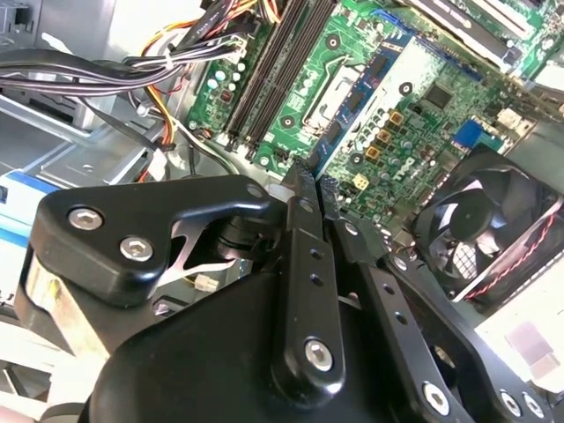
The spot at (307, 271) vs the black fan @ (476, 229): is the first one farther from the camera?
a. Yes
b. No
b.
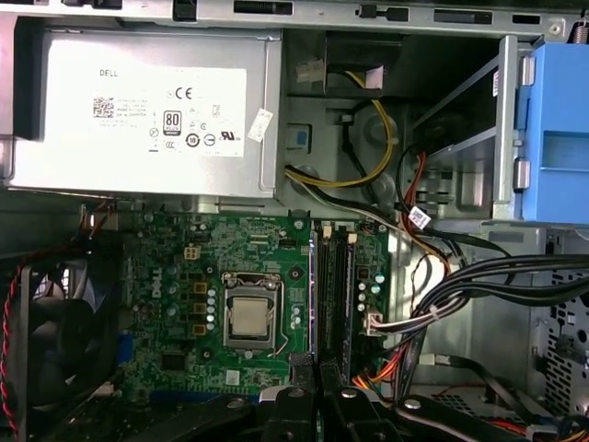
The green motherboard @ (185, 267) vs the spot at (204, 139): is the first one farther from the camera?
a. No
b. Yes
b.
